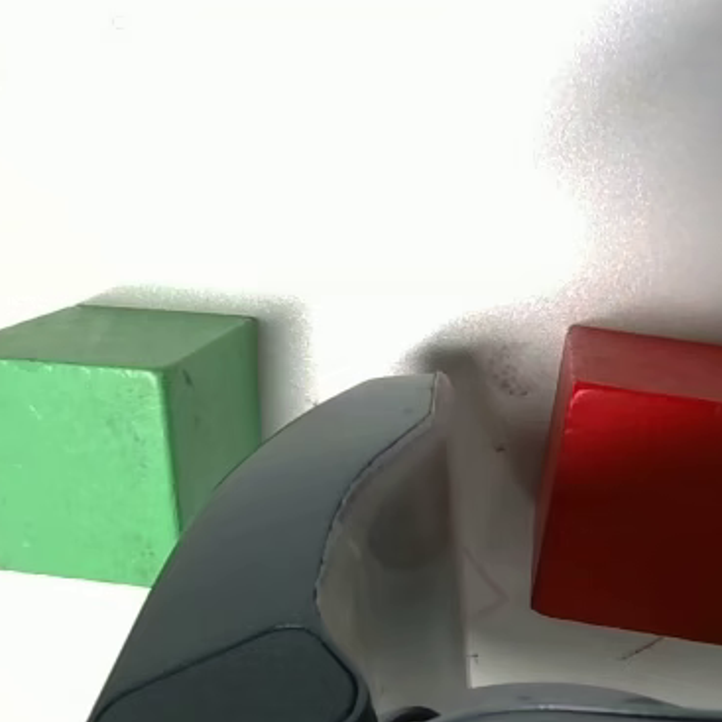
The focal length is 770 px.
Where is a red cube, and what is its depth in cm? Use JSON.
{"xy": [693, 482], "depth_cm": 11.1}
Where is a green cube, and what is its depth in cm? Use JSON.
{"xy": [95, 441], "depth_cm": 12.4}
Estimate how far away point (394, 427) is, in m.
0.105
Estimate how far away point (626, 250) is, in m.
0.138
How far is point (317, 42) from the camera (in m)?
0.132
